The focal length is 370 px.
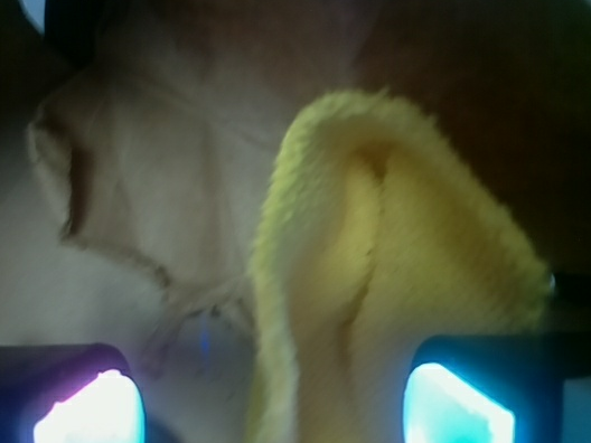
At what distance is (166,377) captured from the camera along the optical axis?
10.3 cm

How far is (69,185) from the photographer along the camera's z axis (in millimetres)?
90

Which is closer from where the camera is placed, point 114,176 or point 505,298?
point 505,298

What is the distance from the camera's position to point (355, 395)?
83 mm

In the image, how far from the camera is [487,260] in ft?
0.217

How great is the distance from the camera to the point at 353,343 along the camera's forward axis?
84mm

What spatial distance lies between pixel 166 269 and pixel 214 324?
22 mm

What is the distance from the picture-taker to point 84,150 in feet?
0.321

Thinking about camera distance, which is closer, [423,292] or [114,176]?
[423,292]

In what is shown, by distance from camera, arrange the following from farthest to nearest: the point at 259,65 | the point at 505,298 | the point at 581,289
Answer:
the point at 259,65 > the point at 581,289 > the point at 505,298

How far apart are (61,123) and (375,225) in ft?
0.283

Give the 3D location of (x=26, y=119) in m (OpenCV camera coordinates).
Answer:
(-0.084, -0.033, 0.106)

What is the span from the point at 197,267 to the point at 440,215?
0.221 feet

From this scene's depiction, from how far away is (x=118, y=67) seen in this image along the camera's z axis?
4.25 inches

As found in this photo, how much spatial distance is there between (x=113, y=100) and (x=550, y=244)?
12.3cm

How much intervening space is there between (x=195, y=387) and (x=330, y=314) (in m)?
0.051

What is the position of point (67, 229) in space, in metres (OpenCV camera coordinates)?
(-0.058, 0.002, 0.088)

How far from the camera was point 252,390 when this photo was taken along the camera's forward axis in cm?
10.5

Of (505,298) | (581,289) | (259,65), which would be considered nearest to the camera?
(505,298)

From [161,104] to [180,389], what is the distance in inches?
3.41

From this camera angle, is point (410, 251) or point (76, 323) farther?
point (76, 323)

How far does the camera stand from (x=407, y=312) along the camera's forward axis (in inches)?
3.09

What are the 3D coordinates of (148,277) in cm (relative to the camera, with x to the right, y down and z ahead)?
(-4.4, 1.7, 10.7)
